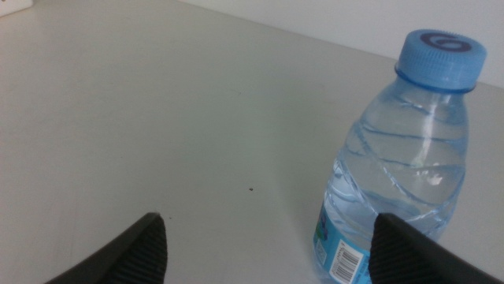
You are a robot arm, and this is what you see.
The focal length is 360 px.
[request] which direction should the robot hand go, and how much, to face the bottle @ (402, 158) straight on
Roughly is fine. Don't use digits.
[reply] sixty millimetres to the right and eleven millimetres up
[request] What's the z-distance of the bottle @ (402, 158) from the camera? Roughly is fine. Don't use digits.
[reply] one hundred fifty-eight millimetres
